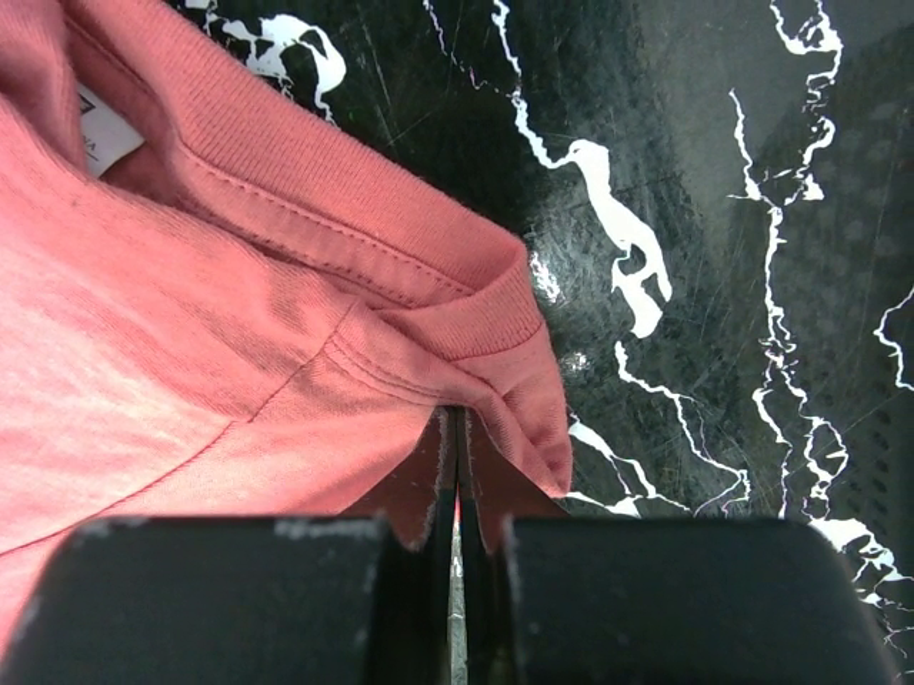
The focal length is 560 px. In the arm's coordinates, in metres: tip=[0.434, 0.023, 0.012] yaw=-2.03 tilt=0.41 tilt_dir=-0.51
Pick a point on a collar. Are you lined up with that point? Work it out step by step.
Collar: pixel (344, 257)
Going straight down, the gripper lands at: (455, 413)
Offset right in the image ≈ -0.023 m
Offset up in the image ≈ 0.048 m
Image right, in the arm's axes = (cos(yaw), sin(yaw)) = (cos(-2.03), sin(-2.03)) = (-0.443, -0.896)
Image up, in the arm's axes = (-sin(yaw), cos(yaw)) = (0.896, -0.443)
Move = offset right * image right + offset up * image up = -0.023 * (-0.443, -0.896) + 0.048 * (0.896, -0.443) = (0.053, -0.001) m
Target = tip + move = (0.434, 0.023) + (0.053, -0.001) = (0.487, 0.022) m
Distance to move = sqrt(0.053^2 + (-0.001)^2) = 0.053 m
Lined up (within 0.02 m)? 0.053 >= 0.02, so no
